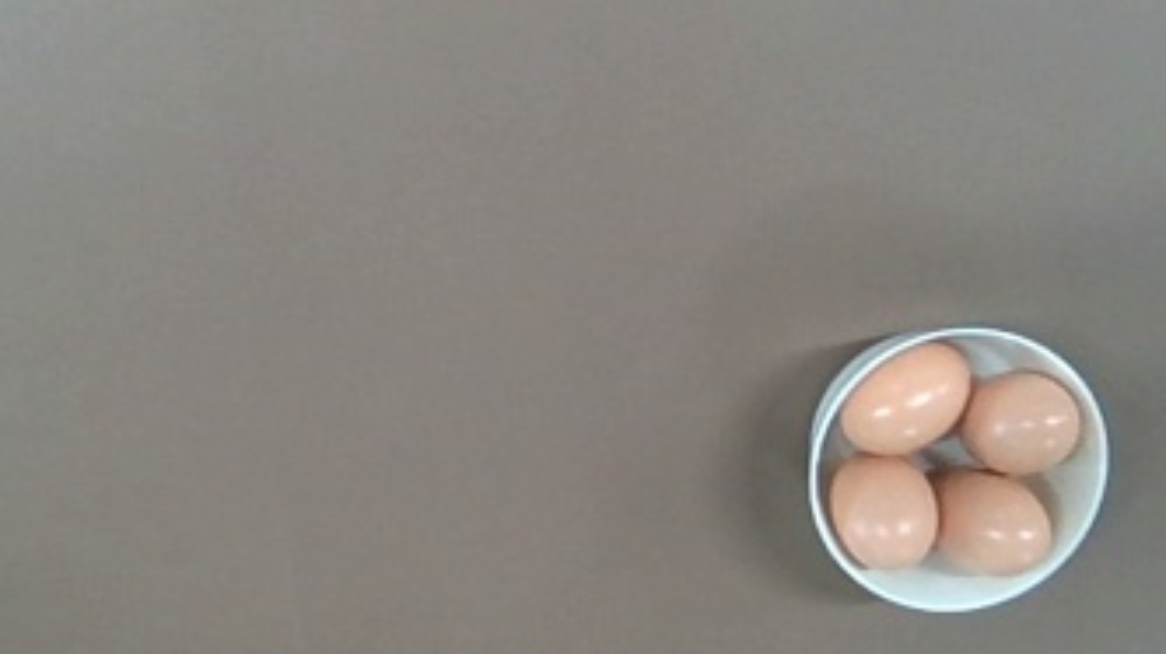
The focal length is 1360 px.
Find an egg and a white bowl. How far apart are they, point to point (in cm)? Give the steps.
Egg: at (912, 396), depth ≈ 53.0 cm
White bowl: at (1073, 484), depth ≈ 54.2 cm
Offset in the image plane ≈ 7.8 cm
Depth offset = 54.2 - 53.0 = 1.2 cm
Straight-line distance = sqrt(offset in the image plane^2 + depth offset^2) = sqrt(7.8^2 + 1.2^2) = 7.9 cm
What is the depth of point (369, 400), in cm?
57.4
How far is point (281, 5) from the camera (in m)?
0.539
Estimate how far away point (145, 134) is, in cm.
55.1
